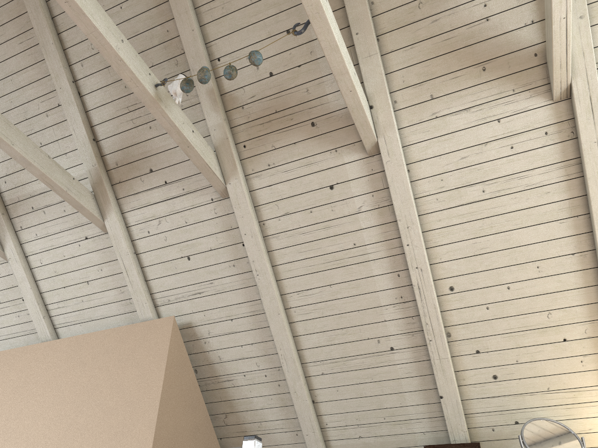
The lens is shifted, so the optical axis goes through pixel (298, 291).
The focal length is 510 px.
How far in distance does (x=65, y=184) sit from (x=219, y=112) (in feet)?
2.24

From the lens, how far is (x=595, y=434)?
187 centimetres

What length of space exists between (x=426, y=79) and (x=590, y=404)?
1279mm

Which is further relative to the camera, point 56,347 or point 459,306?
point 56,347

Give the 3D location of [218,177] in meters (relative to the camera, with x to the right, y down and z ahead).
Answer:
(-0.30, -0.43, 1.93)

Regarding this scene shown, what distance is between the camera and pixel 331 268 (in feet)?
6.51

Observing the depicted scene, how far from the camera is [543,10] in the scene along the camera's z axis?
1547 millimetres

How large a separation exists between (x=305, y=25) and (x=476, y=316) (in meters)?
1.13

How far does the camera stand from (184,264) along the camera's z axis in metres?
2.18

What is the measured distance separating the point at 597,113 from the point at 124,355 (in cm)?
195

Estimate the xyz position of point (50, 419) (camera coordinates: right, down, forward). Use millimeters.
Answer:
(-1062, 550, 2195)

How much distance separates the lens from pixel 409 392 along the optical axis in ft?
6.69

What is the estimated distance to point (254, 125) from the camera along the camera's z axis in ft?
6.28

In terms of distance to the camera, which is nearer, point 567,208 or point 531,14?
point 531,14

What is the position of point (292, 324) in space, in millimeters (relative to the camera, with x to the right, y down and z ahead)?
(-28, 139, 2108)

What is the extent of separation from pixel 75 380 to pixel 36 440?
11.2 inches

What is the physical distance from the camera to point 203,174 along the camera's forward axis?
6.30 feet

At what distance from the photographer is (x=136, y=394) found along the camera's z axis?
6.78 feet

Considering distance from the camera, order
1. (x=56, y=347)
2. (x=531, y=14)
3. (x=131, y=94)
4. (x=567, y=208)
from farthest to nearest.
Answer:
(x=56, y=347) > (x=131, y=94) > (x=567, y=208) > (x=531, y=14)

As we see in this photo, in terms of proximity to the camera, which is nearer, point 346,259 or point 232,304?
point 346,259

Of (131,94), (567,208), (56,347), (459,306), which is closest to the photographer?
(567,208)

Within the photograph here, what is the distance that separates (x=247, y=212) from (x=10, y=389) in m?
1.44

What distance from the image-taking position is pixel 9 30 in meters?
2.10
